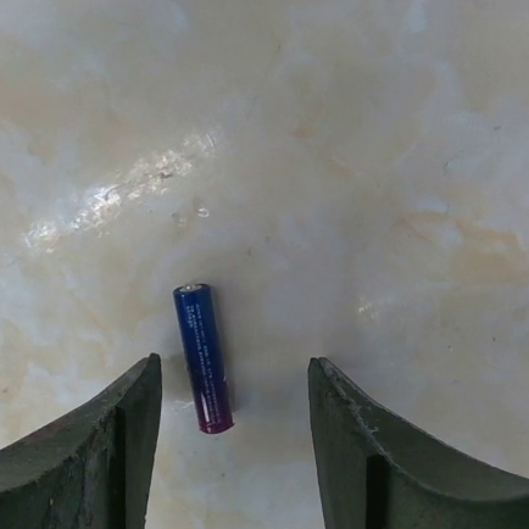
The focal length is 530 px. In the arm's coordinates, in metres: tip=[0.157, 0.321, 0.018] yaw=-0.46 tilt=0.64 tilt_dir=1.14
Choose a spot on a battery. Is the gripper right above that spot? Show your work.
Battery: pixel (195, 307)
Spot straight below the gripper: (234, 360)
Gap right in the image ≈ -0.011 m
Gap up in the image ≈ 0.018 m
Image right, in the arm's axes = (cos(yaw), sin(yaw)) = (cos(-0.46), sin(-0.46)) = (0.896, -0.444)
Image up, in the arm's axes = (-sin(yaw), cos(yaw)) = (0.444, 0.896)
Move = gap right · image right + gap up · image up = -0.011 · (0.896, -0.444) + 0.018 · (0.444, 0.896) = (-0.002, 0.021) m
Target = tip + move = (0.157, 0.321) + (-0.002, 0.021) = (0.155, 0.342) m
Length of the move = √((-0.002)² + 0.021²) = 0.021 m
Lined up (within 0.02 m)? 0.021 ≥ 0.02, so no
